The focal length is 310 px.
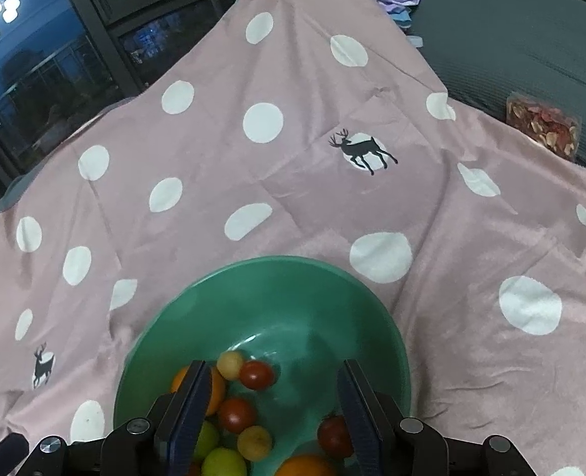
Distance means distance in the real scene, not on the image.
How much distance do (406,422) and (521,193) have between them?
1.287 feet

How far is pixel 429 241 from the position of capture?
29.5cm

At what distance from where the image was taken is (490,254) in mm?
278

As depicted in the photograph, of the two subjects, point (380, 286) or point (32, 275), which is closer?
point (380, 286)

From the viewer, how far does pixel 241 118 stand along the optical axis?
496 mm

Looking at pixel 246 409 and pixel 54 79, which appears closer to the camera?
pixel 246 409

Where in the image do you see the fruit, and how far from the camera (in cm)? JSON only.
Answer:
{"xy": [257, 425], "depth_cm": 21.4}

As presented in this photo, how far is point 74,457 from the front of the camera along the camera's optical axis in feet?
0.164

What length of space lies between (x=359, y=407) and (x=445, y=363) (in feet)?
0.552

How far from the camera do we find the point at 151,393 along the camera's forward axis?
21.3cm

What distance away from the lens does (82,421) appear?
25.8 cm

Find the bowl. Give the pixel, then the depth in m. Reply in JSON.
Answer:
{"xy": [267, 268], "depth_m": 0.237}

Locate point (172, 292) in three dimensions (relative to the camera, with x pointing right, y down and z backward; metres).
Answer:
(-0.146, 0.063, -0.353)

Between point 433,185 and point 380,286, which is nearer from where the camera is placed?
point 380,286

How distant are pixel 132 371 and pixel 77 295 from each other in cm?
31.5

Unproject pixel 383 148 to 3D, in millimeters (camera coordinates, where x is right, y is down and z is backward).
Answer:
(134, -135, -440)

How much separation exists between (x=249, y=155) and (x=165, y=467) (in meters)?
0.475

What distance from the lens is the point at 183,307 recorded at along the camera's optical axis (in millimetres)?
242

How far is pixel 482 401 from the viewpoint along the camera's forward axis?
17.8 centimetres
